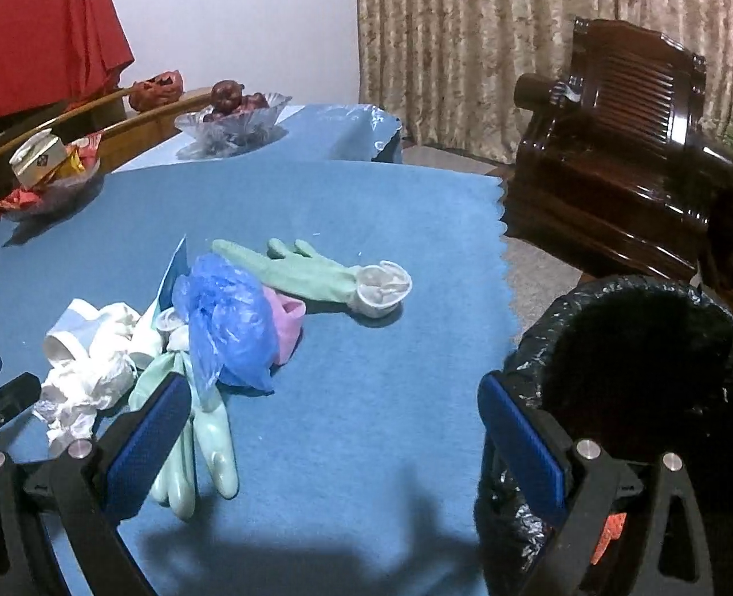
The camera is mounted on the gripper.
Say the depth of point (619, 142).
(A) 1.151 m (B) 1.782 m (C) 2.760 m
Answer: A
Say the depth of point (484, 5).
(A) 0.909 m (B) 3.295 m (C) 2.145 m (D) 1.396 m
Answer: D
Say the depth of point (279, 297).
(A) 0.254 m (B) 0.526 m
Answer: A
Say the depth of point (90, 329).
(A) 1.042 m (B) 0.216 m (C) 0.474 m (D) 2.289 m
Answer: B
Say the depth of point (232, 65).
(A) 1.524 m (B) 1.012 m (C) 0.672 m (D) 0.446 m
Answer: A
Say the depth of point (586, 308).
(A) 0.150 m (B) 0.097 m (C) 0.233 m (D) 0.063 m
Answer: C
